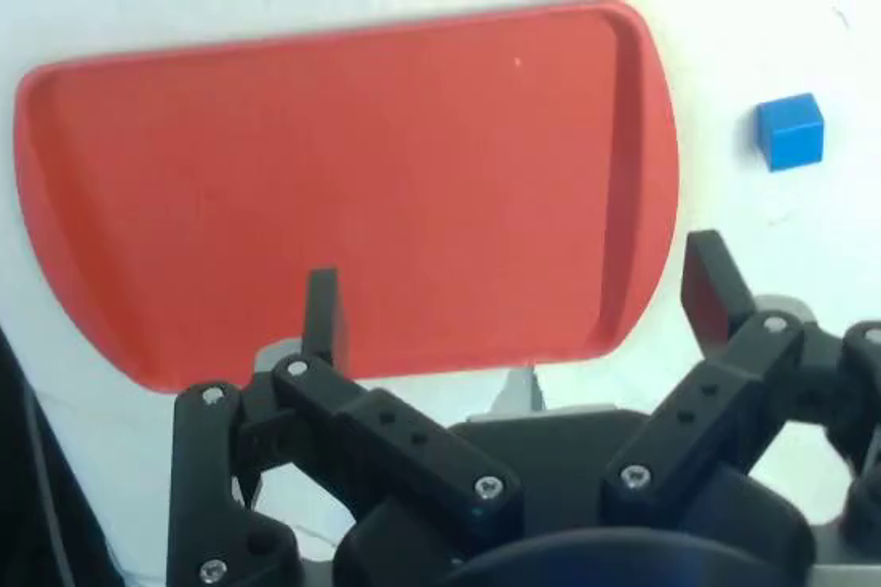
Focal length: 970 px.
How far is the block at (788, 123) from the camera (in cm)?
54.8
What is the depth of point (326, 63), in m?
0.544
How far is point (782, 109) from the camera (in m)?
0.551
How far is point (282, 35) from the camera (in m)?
0.536
